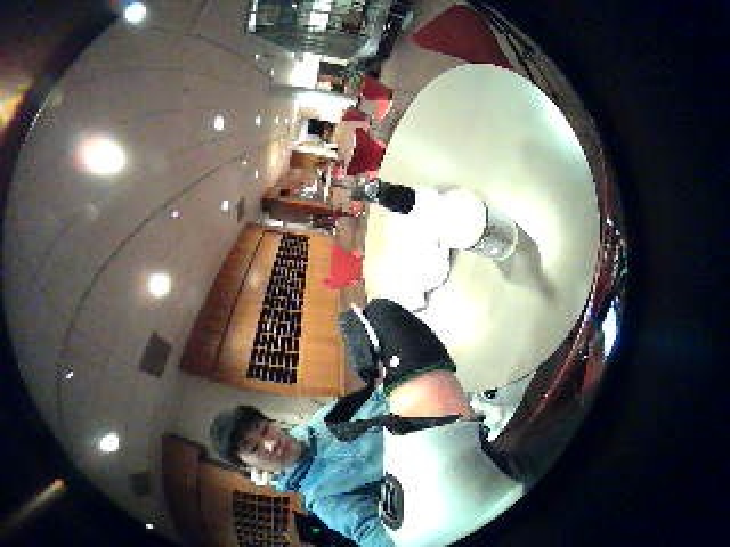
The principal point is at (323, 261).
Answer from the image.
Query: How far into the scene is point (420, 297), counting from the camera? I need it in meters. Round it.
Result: About 0.43m.
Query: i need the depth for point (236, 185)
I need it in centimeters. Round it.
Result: Somewhere near 331cm.
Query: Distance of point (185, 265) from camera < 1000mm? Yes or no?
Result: no
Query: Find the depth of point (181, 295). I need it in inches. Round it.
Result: Point (181, 295) sits about 85in away.
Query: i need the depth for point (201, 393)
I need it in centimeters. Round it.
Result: I'd say 194cm.
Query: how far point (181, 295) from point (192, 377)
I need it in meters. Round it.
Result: The distance is about 1.35m.
